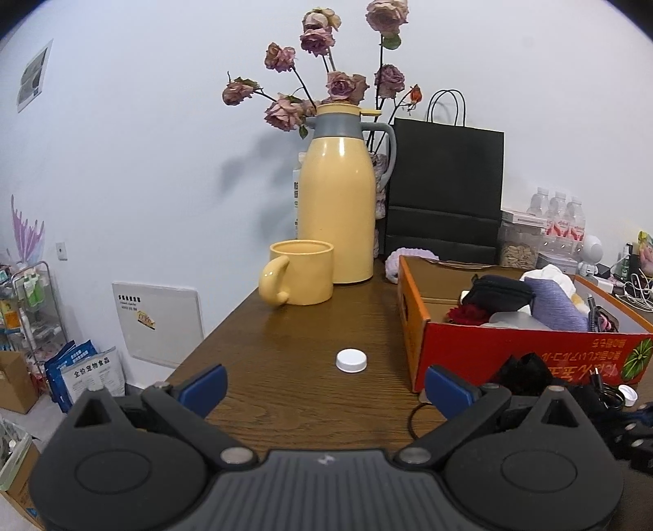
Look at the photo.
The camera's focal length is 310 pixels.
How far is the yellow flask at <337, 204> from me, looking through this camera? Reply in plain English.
Seen from the camera, the yellow flask at <337, 204> lies at a depth of 476 millimeters.
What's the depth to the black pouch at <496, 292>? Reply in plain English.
The distance from the camera to the black pouch at <496, 292> is 291 millimeters.
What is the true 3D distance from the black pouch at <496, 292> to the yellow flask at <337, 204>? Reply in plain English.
The black pouch at <496, 292> and the yellow flask at <337, 204> sit about 287 millimeters from each other.
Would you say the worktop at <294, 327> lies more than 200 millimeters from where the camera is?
Yes
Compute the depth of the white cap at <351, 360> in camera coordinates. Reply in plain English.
From the lens, the white cap at <351, 360> is about 290 millimeters away.
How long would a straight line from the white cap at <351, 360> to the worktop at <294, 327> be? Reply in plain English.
The 3D distance between the white cap at <351, 360> and the worktop at <294, 327> comes to 108 millimeters.
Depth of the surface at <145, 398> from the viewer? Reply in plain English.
Along the camera's viewing axis, the surface at <145, 398> is 78 millimeters out.
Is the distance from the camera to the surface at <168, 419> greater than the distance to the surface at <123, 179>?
No
